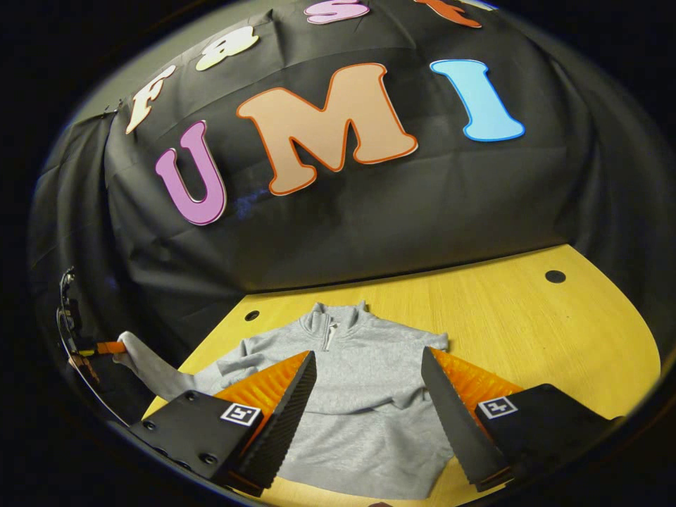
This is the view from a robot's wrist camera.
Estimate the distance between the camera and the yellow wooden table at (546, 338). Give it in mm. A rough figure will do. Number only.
238
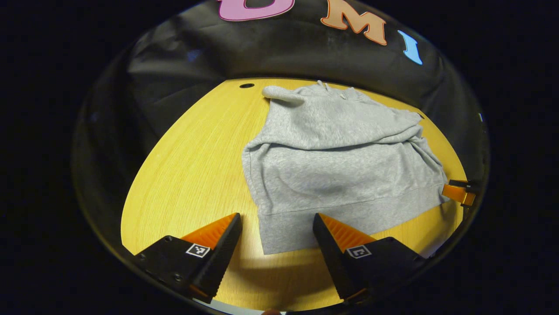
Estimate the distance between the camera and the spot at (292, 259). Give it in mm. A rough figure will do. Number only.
110
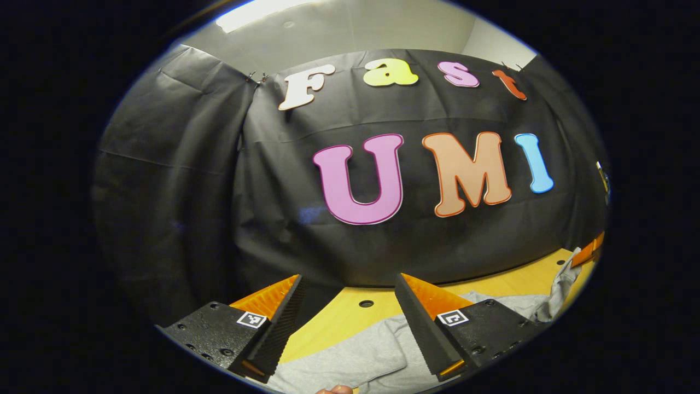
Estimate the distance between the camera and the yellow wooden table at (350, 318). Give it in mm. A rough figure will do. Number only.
400
